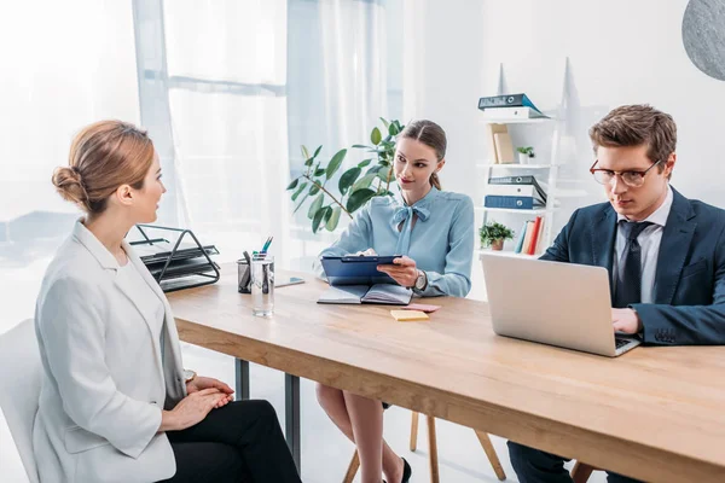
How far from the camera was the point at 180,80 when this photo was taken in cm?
346

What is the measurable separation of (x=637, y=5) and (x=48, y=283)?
3398 millimetres

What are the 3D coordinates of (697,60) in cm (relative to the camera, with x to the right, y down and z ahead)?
(173, -93, 341)

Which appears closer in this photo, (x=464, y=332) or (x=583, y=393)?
(x=583, y=393)

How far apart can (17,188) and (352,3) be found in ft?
8.00

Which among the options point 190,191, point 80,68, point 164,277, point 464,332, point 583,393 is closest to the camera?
point 583,393

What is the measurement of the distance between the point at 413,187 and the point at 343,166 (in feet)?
7.20

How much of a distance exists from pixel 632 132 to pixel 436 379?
0.85m

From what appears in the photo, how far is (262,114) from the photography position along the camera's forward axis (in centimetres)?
385

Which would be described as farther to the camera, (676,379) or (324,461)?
(324,461)

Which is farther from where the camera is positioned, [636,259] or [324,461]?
[324,461]

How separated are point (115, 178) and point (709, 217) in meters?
1.40

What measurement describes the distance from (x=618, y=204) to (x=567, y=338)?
47 cm

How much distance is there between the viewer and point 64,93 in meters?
2.99

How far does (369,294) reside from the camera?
6.17 feet

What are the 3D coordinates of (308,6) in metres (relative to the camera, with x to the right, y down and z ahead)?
(-0.33, -1.45, 4.09)

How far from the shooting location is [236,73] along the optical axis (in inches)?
145

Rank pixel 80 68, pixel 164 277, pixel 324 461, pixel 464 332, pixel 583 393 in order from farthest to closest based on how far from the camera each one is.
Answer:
pixel 80 68 → pixel 324 461 → pixel 164 277 → pixel 464 332 → pixel 583 393

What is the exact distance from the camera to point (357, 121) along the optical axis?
14.6 ft

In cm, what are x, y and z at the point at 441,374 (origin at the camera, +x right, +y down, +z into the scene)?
(15, 26, 128)

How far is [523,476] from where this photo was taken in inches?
63.2

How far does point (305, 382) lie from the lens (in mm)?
3400

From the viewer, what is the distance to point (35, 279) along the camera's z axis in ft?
9.82
